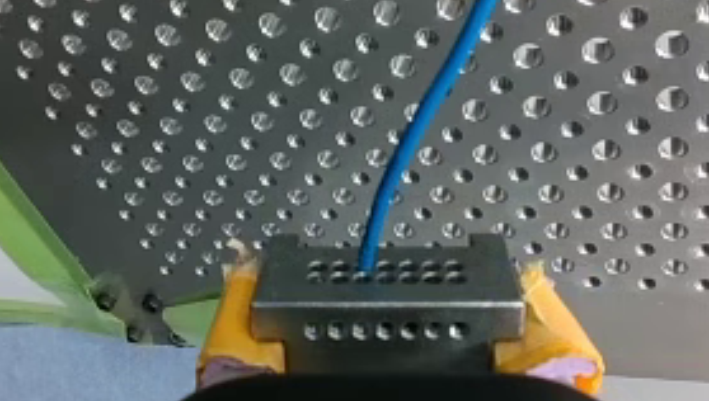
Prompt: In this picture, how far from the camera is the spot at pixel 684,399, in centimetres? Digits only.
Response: 35.4

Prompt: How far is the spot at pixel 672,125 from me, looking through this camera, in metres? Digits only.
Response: 0.238

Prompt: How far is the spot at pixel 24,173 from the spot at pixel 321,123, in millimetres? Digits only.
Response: 155

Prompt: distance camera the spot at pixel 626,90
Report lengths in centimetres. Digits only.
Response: 23.2

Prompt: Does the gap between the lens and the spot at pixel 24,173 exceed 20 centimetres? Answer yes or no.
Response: yes

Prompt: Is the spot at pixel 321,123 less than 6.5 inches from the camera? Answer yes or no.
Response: no

